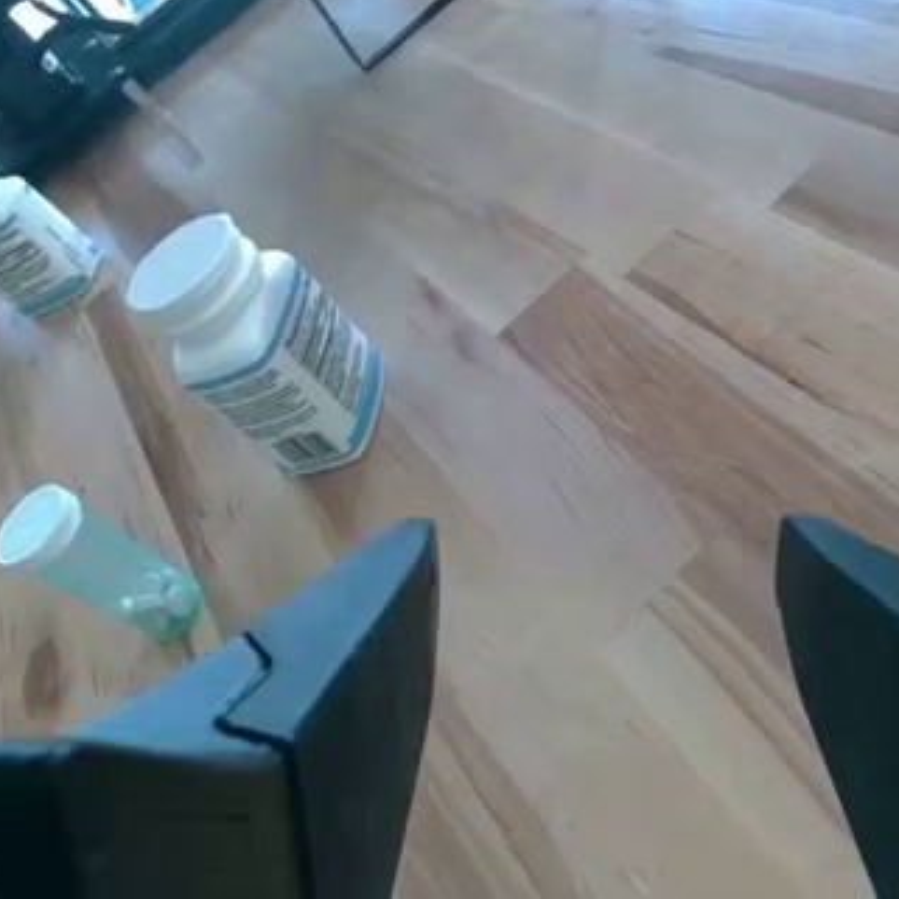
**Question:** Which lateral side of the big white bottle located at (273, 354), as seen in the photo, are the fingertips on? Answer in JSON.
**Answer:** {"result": "right"}

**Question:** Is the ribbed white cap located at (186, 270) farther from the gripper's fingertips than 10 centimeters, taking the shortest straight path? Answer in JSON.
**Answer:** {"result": true}

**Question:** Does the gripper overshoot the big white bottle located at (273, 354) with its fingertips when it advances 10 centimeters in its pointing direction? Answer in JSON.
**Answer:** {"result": false}

